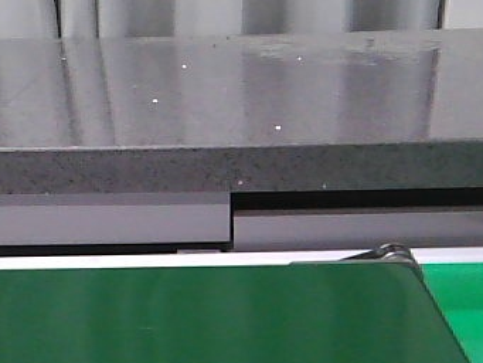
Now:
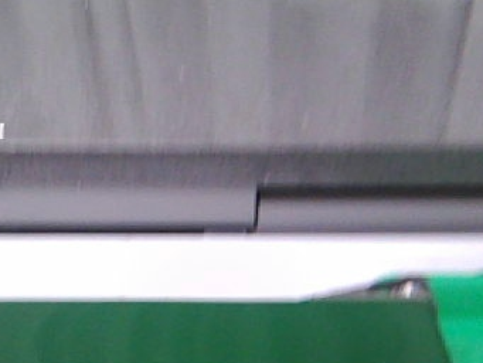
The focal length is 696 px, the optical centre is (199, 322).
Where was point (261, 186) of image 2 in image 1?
[235, 195]
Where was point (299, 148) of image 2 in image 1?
[273, 148]
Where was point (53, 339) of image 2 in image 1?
[5, 302]
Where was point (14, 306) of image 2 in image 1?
out of view
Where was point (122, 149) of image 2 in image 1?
[91, 152]
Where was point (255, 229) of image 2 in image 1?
[231, 246]
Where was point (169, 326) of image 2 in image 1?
[134, 289]
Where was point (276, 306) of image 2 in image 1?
[252, 271]
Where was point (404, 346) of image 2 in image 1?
[392, 300]
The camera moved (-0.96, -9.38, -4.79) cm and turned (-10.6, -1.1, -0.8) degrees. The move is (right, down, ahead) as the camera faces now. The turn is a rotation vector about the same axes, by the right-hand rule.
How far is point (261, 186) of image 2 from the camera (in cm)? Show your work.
Same point in image 1: (235, 195)
Lens distortion: small
Corrected for the turn = (235, 195) rotated by (10.6, 1.1, 0.8) degrees = (254, 56)
Disparity in y = 56 - 186 = -130 px
Pixels from centre = 56 - 322 = -266 px
Depth = (focal length · move down - pixels from centre · move ahead) / disparity = (696 · (-9.38) - (-266) · (-4.79)) / (-130) = (-6528.48 - 1274.14) / (-130) = -7802.62 / (-130) = 60.0 cm
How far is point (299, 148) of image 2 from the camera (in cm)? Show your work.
Same point in image 1: (273, 148)
Lens distortion: small
Corrected for the turn = (273, 148) rotated by (10.6, 1.1, 0.8) degrees = (296, 3)
Disparity in y = 3 - 148 = -145 px
Pixels from centre = 3 - 322 = -319 px
Depth = (focal length · move down - pixels from centre · move ahead) / disparity = (696 · (-9.38) - (-319) · (-4.79)) / (-145) = (-6528.48 - 1528.01) / (-145) = -8056.49 / (-145) = 55.6 cm
